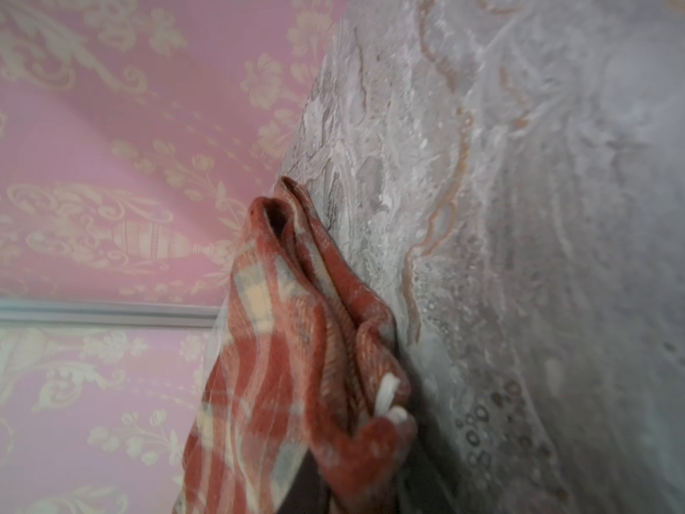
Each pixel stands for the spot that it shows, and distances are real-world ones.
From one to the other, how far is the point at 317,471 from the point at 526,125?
9.7 centimetres

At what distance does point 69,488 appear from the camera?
440mm

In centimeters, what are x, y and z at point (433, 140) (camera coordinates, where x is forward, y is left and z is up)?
(10.5, -3.5, 4.1)

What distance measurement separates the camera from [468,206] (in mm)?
88

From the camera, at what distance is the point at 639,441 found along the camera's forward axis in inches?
1.91

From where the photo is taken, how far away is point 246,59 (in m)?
0.284

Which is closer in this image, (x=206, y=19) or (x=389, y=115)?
(x=389, y=115)

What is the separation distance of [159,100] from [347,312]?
312mm

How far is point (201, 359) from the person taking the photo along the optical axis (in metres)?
0.599

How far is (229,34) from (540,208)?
1.005 ft

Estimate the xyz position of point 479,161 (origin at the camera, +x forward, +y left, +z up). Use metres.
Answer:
(0.086, -0.043, 0.028)

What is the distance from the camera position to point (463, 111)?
0.309 feet

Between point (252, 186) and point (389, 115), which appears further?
point (252, 186)

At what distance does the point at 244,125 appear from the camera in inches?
13.20

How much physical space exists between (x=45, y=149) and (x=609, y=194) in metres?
0.468

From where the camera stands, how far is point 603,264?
5.6 centimetres

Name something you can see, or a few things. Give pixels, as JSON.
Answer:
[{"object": "bunched plaid skirt", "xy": [276, 356]}]

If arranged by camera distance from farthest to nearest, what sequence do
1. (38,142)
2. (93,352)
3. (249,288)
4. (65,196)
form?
1. (93,352)
2. (65,196)
3. (38,142)
4. (249,288)
